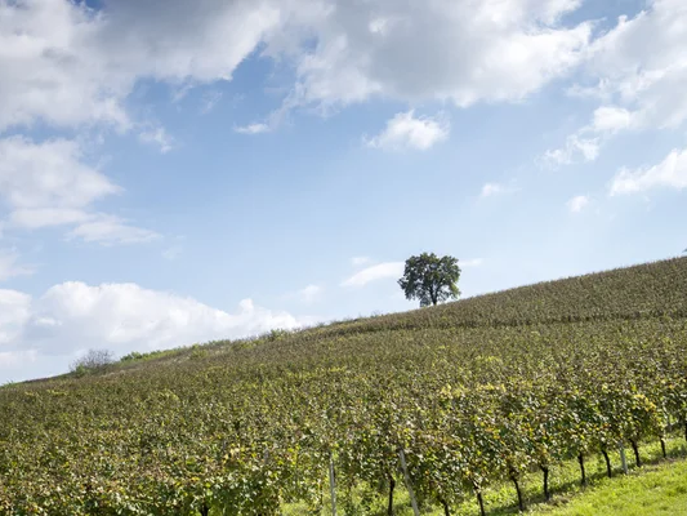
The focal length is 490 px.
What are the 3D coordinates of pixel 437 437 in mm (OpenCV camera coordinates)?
(2289, 4390, 11934)

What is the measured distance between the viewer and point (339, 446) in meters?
13.5

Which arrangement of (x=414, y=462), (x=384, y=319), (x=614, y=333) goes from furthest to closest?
(x=384, y=319) → (x=614, y=333) → (x=414, y=462)

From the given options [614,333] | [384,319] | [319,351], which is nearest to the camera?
[614,333]

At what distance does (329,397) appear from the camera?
22.7 meters

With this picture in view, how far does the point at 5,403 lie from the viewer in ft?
117

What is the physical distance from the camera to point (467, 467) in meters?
11.6

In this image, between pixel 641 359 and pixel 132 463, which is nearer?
pixel 132 463

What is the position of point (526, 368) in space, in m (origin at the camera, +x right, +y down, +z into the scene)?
(8.91, 5.38, 23.96)

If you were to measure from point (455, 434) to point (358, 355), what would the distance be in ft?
77.7

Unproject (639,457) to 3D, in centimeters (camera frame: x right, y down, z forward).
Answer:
(937, 631, 1565)

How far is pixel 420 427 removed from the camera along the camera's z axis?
1338cm

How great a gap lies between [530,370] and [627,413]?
7878mm

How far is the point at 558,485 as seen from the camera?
1405cm

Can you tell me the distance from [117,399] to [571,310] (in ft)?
124

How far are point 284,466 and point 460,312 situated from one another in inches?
1738

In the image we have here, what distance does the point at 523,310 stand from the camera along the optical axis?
47.9 meters

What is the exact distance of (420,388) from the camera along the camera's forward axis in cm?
2181

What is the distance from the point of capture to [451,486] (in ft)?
37.8

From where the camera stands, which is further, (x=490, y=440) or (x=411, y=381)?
(x=411, y=381)

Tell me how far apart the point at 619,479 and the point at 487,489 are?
3.59 m

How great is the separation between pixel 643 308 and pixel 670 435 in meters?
25.5

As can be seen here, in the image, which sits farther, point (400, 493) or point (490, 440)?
point (400, 493)
